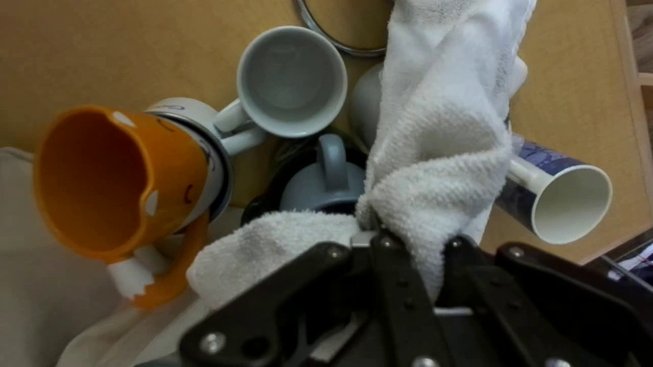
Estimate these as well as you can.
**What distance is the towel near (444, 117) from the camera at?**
13.1 cm

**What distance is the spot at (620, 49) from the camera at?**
38.2 cm

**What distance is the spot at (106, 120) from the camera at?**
20.0 cm

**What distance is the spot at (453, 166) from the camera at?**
13.0 cm

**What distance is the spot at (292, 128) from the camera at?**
28.5 cm

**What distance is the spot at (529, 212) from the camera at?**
33.3 cm

